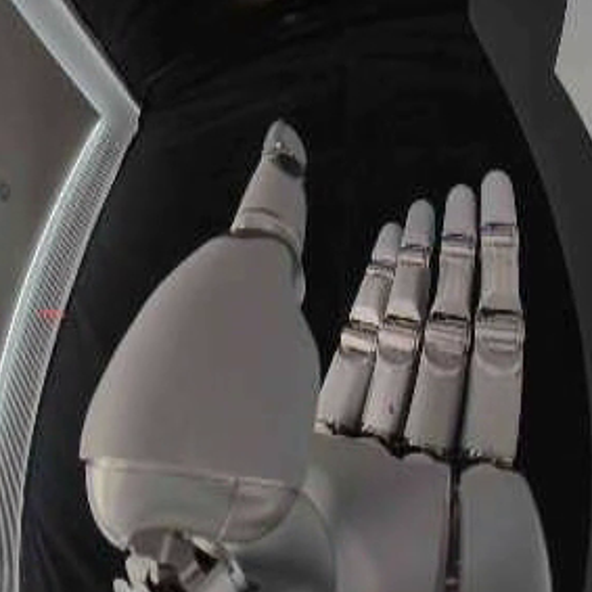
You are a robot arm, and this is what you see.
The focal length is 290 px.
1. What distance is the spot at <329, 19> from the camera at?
About 98 centimetres
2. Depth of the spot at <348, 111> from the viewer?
About 85 centimetres
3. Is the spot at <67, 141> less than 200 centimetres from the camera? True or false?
True
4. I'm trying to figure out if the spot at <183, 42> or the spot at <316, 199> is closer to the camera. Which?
The spot at <316, 199>
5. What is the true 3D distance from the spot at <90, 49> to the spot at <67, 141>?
About 43 centimetres
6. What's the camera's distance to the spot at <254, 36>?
About 110 centimetres
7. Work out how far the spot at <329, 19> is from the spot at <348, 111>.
About 48 centimetres
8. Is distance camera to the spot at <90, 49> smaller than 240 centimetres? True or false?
True
